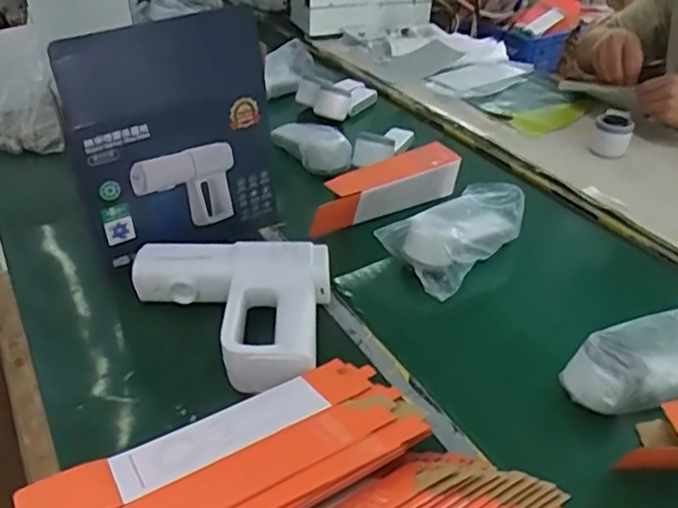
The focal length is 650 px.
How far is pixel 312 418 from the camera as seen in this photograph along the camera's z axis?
0.53 meters

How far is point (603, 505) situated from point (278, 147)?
722 mm

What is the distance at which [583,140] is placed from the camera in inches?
43.03

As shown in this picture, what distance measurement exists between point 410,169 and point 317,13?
2.573 ft

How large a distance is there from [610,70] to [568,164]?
202mm

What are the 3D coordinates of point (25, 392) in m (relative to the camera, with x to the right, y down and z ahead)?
(-0.304, 0.134, 0.623)

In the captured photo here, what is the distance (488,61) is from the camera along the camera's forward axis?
1358 millimetres

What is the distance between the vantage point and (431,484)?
455 mm

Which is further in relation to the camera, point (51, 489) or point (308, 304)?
point (308, 304)

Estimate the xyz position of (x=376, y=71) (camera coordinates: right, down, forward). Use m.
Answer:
(0.080, -0.391, 1.380)

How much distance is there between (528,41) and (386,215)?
2063 millimetres

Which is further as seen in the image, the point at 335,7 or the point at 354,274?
the point at 335,7

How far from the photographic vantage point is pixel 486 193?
813 millimetres

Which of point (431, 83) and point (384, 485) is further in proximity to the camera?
point (431, 83)

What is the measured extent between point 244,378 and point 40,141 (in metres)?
0.65

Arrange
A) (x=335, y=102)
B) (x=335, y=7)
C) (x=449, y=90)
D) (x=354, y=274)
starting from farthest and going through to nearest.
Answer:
(x=335, y=7)
(x=449, y=90)
(x=335, y=102)
(x=354, y=274)

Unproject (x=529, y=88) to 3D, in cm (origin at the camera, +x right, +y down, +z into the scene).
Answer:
(38.4, -33.2, 130.0)

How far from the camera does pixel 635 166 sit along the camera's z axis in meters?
1.05

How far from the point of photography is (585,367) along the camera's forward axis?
1.950 feet

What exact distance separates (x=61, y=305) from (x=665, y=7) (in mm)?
1209

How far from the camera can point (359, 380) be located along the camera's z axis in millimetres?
571

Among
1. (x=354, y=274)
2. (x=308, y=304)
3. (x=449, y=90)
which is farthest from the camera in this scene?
(x=449, y=90)

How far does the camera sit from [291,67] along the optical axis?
4.088ft
